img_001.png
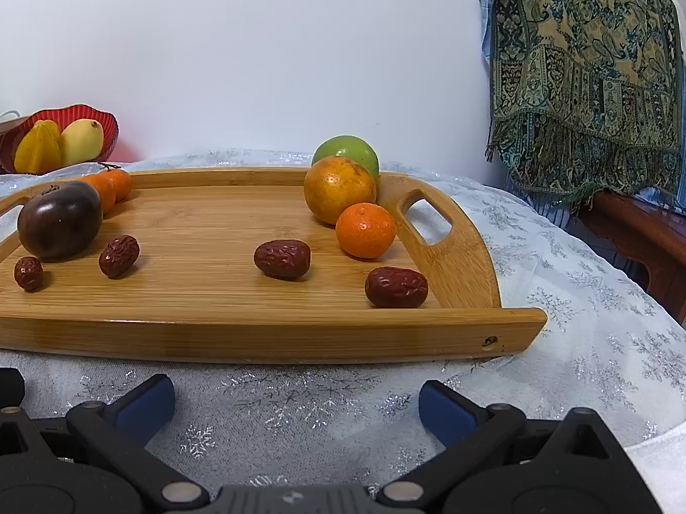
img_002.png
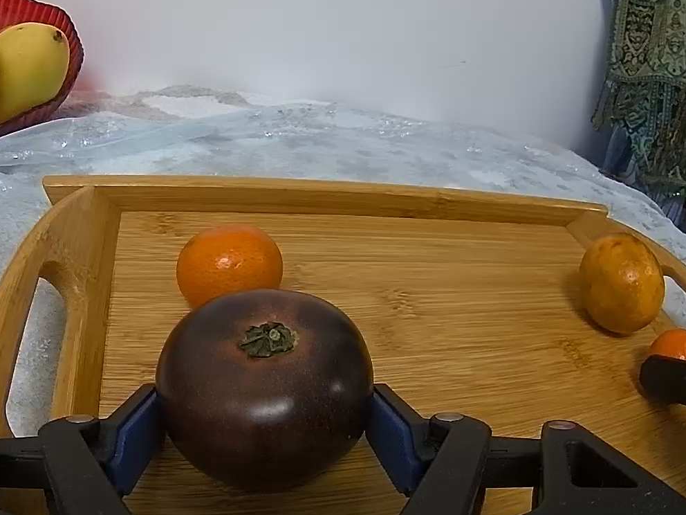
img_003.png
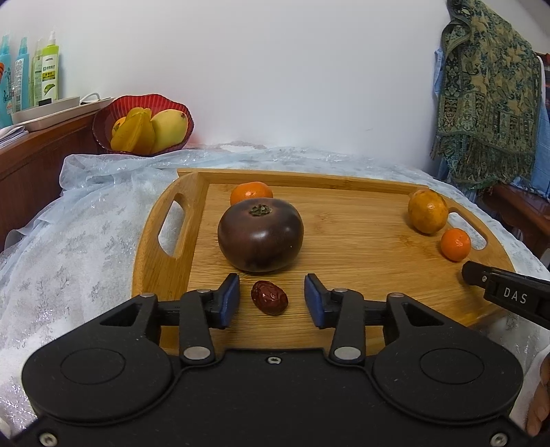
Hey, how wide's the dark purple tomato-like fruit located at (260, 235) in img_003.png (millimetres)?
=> 63 mm
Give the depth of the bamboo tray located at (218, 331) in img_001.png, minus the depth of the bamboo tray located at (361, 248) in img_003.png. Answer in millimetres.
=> -87 mm
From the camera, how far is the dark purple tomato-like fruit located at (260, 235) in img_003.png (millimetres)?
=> 172 mm
